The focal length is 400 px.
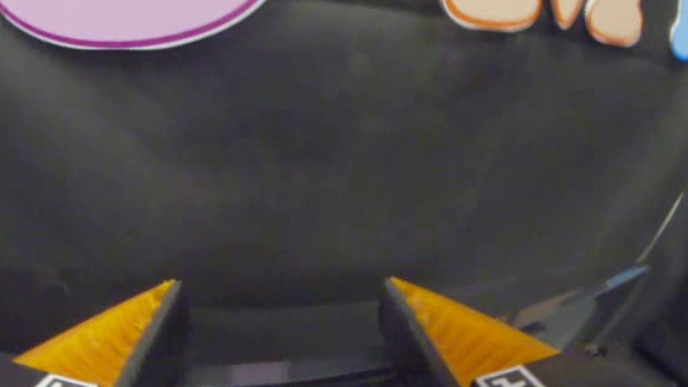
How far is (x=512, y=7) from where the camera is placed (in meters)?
0.276

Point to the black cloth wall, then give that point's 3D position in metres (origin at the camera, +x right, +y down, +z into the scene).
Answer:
(280, 168), at (-0.053, -0.023, 0.338)

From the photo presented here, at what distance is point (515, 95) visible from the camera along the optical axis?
34.6 centimetres

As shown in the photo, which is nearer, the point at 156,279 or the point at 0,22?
the point at 0,22

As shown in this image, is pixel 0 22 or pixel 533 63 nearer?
pixel 0 22

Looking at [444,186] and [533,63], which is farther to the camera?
[444,186]

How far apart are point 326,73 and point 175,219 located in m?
0.205

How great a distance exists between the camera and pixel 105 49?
251 millimetres

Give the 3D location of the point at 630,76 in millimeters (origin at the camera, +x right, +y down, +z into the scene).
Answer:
(366, -144, 389)

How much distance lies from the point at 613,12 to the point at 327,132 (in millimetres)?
345

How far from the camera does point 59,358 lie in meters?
0.085

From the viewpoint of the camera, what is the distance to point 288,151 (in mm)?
329

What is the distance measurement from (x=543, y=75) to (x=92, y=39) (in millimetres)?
401

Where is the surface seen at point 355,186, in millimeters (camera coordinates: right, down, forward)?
(11, -7, 363)

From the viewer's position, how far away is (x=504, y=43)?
31.0 centimetres

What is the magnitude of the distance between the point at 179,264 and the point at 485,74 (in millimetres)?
360

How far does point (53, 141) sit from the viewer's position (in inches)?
11.34

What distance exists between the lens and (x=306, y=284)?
1.403ft
